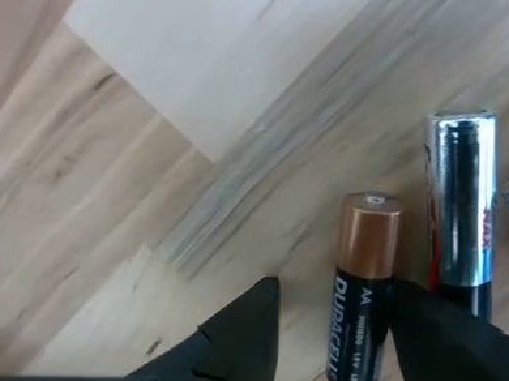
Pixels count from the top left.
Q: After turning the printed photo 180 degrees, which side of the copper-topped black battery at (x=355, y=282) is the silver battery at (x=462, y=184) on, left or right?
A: left
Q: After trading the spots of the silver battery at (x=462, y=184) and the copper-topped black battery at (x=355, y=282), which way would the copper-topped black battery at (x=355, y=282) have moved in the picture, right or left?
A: right
